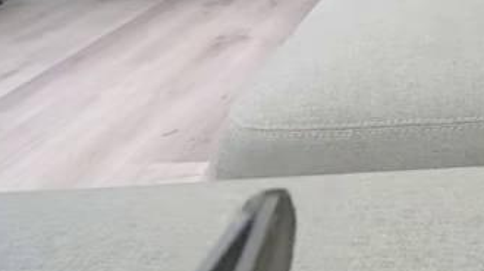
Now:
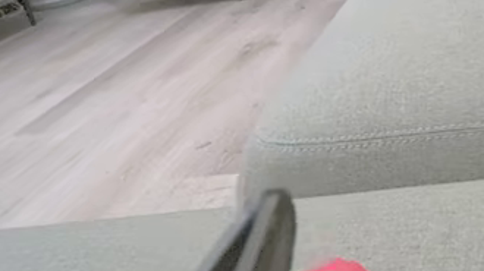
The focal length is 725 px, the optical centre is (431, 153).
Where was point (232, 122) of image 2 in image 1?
[200, 111]
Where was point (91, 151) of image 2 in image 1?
[56, 132]
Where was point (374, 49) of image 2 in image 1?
[349, 45]
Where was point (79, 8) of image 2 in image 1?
out of view
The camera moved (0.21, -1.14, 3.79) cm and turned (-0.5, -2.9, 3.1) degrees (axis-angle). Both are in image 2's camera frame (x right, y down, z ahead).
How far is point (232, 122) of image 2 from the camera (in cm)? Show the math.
Match in image 1: (200, 111)
Lens distortion: small
With the camera's turn undone = (200, 111) rotated by (0.5, 2.9, -3.1) degrees = (238, 117)
Disparity in x = 238 − 232 = 6 px, too small to triangulate
Estimated depth ≈ 156.1 cm
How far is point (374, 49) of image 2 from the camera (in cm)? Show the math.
Match in image 1: (349, 45)
Lens distortion: small
With the camera's turn undone = (349, 45) rotated by (0.5, 2.9, -3.1) degrees = (380, 43)
Disparity in x = 380 − 374 = 6 px, too small to triangulate
Estimated depth ≈ 68.2 cm
